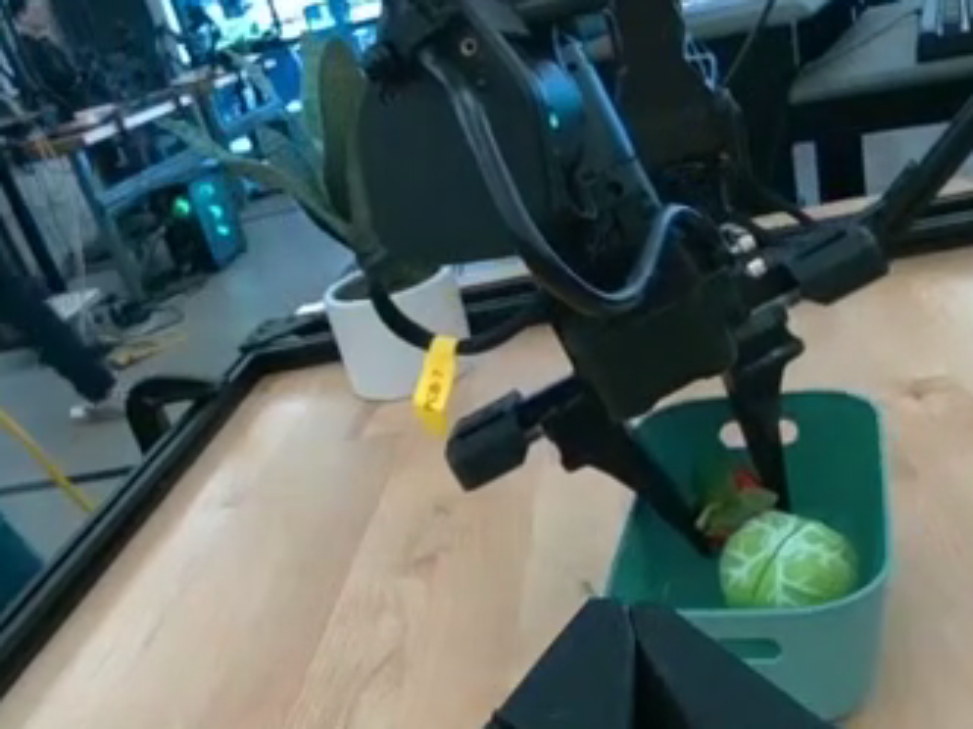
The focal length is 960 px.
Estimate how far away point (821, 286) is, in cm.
34.6
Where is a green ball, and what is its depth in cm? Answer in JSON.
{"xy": [786, 565], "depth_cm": 34.2}
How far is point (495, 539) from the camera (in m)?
0.48
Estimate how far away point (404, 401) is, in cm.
66.8
